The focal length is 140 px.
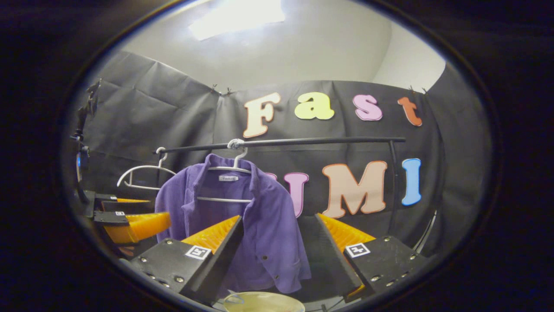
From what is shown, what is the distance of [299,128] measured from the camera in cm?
73.6

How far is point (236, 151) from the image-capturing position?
2.518 ft

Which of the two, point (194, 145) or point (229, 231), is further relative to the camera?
point (194, 145)

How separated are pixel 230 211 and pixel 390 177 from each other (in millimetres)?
715

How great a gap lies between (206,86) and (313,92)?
82.5cm

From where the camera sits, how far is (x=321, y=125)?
0.71m

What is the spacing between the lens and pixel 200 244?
0.07 m

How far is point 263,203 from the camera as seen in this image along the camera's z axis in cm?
35.1

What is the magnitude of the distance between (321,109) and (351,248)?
2.661 ft

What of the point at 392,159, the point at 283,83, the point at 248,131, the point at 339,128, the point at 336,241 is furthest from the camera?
the point at 283,83

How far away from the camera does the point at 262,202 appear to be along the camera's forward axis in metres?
0.35

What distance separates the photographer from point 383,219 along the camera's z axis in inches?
18.48

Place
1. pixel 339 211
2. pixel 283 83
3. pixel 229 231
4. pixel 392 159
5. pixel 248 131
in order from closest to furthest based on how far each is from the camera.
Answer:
pixel 229 231, pixel 392 159, pixel 339 211, pixel 248 131, pixel 283 83

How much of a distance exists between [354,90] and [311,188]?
2.587 feet

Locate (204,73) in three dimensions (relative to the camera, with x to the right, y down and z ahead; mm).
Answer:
(-939, -1249, 1256)

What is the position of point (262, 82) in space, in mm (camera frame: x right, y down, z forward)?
(-140, -797, 1081)

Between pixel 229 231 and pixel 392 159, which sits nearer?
pixel 229 231

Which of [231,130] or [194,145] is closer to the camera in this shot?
[194,145]

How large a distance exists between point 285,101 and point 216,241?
2.957ft

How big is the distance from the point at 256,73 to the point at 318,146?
3.813ft

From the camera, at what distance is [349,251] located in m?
0.06

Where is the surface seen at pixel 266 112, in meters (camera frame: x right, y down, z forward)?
(-0.071, -0.337, 0.819)

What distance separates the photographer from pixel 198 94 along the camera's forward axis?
77.1cm
